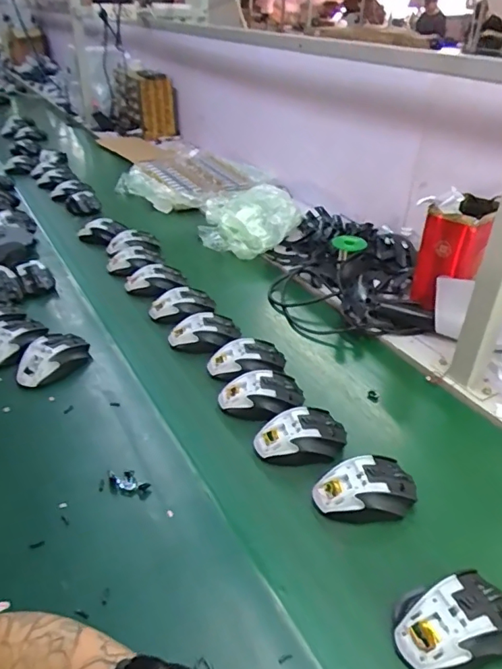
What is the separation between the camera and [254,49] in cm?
154.2

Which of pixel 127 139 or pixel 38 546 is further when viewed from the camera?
pixel 127 139

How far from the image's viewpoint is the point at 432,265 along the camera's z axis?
0.881 meters

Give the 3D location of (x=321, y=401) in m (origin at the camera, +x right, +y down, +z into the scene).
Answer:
(0.103, 0.098, 0.737)

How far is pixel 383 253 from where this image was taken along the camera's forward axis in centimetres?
107.2

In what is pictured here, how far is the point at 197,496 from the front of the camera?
1.929 feet

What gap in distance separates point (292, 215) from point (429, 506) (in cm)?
68.9

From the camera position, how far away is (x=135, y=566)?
508mm

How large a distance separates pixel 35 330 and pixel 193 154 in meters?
1.009

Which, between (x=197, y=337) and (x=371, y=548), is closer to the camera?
(x=371, y=548)

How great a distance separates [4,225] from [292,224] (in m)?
0.643

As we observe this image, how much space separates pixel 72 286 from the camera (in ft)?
3.314

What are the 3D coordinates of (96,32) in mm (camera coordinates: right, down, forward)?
(-754, -1474, 2457)

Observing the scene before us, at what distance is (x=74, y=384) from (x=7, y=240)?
1.654 feet

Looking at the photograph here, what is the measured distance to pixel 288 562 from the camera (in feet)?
1.714

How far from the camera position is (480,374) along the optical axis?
74.7 centimetres

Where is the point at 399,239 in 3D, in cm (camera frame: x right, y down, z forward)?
(31.9, -20.5, 108.3)

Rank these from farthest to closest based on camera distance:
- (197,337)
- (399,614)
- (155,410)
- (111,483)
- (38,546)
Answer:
(197,337) → (155,410) → (111,483) → (38,546) → (399,614)

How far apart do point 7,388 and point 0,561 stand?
0.281m

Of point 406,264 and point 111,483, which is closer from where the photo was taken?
point 111,483

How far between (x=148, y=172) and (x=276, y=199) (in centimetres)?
51.8

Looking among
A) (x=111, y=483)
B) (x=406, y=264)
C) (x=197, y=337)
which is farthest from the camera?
(x=406, y=264)

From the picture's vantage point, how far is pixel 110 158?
206.2 centimetres
